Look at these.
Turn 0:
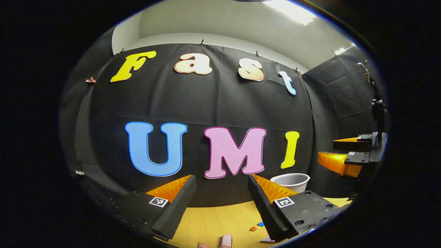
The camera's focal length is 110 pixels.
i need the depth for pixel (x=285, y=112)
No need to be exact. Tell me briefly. It's roughly 45 cm from the lens.
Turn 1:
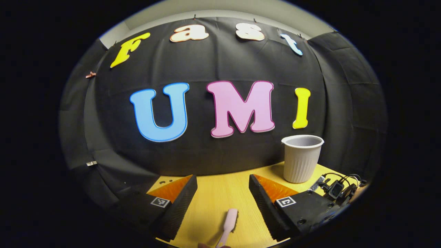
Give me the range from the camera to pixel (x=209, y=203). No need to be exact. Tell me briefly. It's roughly 26 cm from the lens.
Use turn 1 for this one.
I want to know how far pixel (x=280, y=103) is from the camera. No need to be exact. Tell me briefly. That's 38 cm.
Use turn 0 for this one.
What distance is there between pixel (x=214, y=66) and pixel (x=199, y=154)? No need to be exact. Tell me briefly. Somewhere around 38 cm.
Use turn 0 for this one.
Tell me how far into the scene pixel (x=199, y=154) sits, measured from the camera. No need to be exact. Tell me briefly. Roughly 34 cm.
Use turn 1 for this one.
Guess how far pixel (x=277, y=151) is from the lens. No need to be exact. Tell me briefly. The depth is 44 cm.
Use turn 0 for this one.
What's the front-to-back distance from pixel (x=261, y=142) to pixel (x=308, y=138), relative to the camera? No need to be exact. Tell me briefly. Looks like 6 cm.
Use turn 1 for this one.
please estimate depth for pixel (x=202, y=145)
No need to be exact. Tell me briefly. Its depth is about 38 cm.
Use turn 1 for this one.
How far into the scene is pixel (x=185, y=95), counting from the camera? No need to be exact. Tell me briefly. About 32 cm.
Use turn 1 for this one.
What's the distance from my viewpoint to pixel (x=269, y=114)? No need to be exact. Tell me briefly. Around 38 cm.
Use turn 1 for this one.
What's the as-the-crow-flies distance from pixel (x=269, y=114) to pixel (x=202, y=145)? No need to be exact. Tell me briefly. roughly 28 cm
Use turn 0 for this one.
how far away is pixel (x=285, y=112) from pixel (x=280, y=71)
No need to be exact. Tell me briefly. approx 27 cm
